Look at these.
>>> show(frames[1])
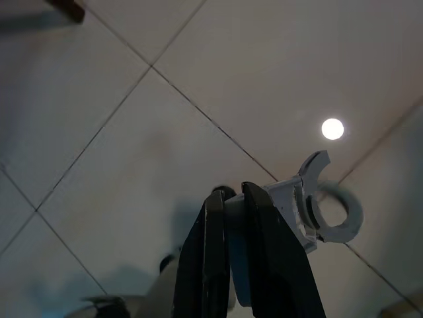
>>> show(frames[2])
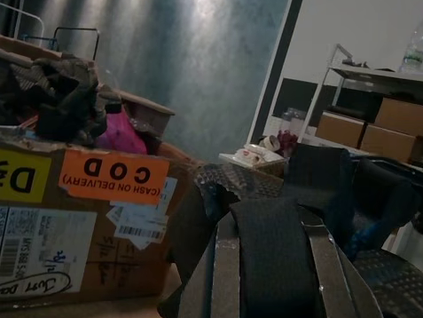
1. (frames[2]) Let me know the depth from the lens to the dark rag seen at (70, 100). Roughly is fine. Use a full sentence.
The dark rag seen at (70, 100) sits 16 inches from the camera.
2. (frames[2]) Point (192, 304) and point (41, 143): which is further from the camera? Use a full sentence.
Of the pair point (192, 304) and point (41, 143), the one farther out is point (41, 143).
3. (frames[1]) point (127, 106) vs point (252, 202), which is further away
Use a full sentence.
Of point (127, 106) and point (252, 202), the more remote from the camera is point (127, 106).
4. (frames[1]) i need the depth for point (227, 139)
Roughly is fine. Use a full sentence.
From the look of it, point (227, 139) is 25 inches from the camera.
